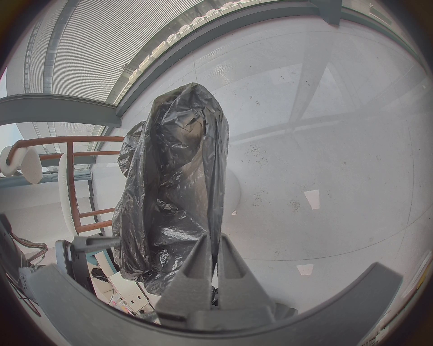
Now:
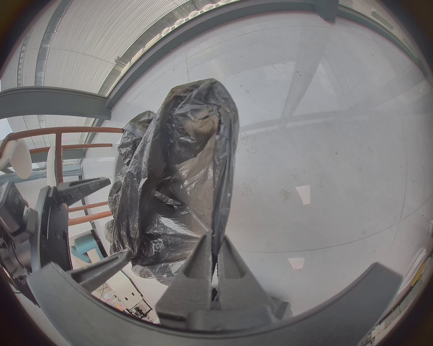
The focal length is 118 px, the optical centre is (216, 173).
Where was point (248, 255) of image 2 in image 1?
[257, 263]
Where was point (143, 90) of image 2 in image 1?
[153, 100]
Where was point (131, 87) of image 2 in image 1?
[141, 96]
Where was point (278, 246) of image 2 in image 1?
[287, 254]
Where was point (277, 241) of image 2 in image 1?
[286, 249]
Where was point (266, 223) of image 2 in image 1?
[276, 232]
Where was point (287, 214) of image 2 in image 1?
[297, 223]
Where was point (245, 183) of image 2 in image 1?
[256, 194]
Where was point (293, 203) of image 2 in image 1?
[302, 213]
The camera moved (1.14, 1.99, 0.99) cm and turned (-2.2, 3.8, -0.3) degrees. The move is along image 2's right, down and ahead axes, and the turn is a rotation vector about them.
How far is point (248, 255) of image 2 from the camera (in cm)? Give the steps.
Same point in image 1: (257, 263)
Lens distortion: too large to triangulate
Depth by eye ≈ 36.1 cm
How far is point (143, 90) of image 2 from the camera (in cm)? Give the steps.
Same point in image 1: (153, 100)
Lens distortion: too large to triangulate
Depth by eye ≈ 48.4 cm
